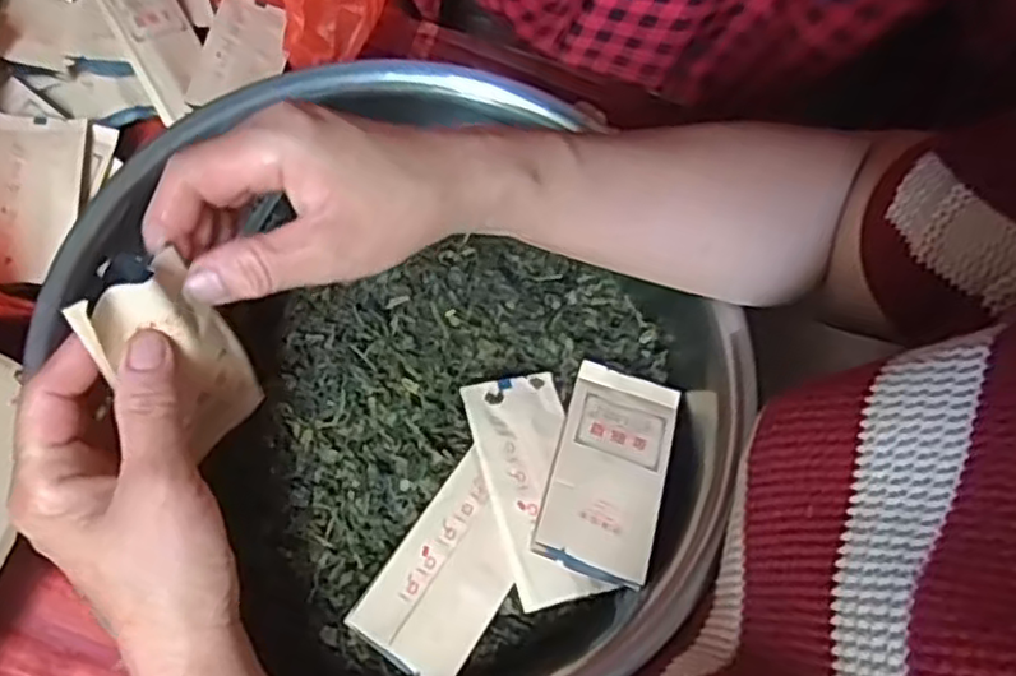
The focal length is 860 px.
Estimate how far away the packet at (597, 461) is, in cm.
41.8
